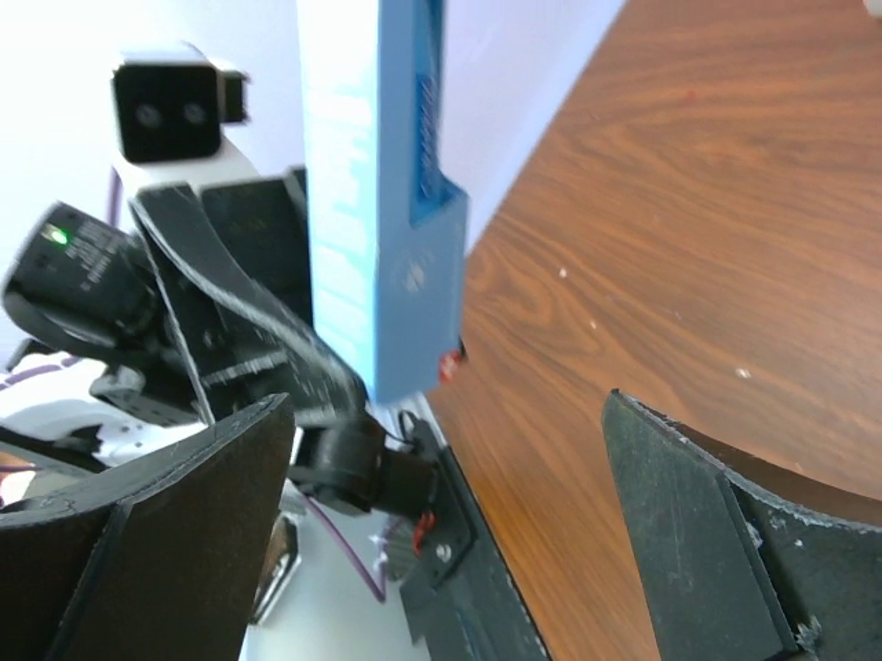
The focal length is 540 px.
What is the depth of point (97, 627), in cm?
6.9
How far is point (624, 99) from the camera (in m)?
0.573
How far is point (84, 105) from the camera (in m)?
0.580
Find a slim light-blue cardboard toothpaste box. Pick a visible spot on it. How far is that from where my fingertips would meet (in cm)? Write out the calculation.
Where the fingertips would meet: pixel (446, 404), depth ≈ 14.9 cm
Slim light-blue cardboard toothpaste box: pixel (387, 216), depth ≈ 13.8 cm
Ahead = object depth - fingertip depth = 13.8 - 14.9 = -1.1 cm
Right of the fingertips ≈ -1.5 cm
Down from the fingertips ≈ -4.9 cm
Distance = √(ahead² + right² + down²) = √((-1.1)² + (-1.5)² + (-4.9)²) = 5.2 cm
